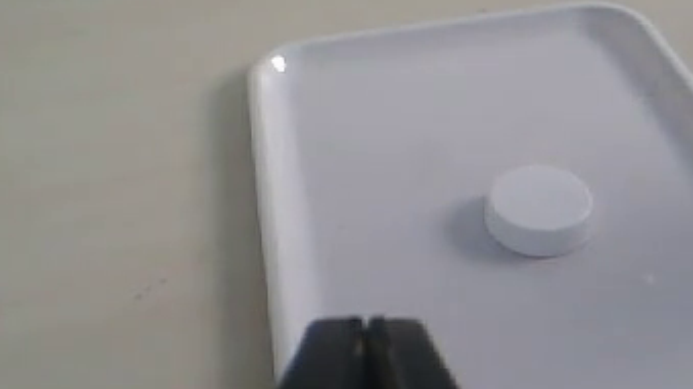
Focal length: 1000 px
required jaw opening for the white cap (centimetres) ... 4
sensor-to-white cap distance (centimetres) ... 38
